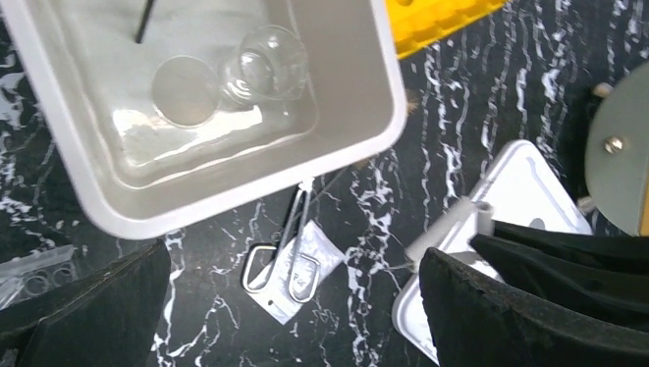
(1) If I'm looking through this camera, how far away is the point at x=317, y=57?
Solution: 35.9 centimetres
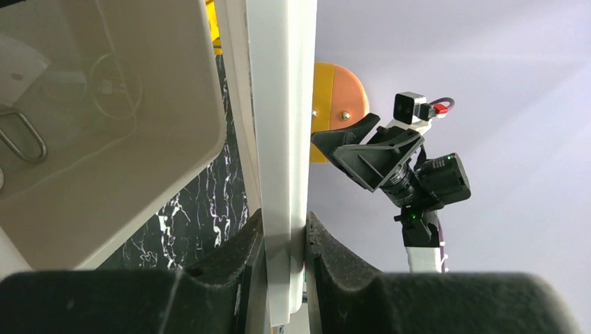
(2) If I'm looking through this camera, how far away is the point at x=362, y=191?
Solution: 91.9 centimetres
